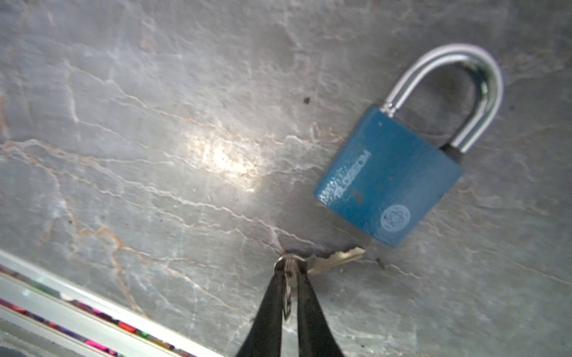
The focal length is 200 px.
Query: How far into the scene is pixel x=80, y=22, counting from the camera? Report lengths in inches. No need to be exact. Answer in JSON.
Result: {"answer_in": 3}
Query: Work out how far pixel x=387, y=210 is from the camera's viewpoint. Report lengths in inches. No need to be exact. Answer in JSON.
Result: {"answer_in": 3}
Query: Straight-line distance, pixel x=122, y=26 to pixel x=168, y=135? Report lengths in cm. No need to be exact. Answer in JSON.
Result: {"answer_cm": 4}
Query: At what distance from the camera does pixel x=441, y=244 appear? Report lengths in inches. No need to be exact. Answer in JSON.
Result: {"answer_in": 3}
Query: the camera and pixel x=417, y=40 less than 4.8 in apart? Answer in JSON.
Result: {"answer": true}
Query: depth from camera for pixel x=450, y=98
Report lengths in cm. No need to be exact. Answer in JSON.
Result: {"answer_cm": 7}
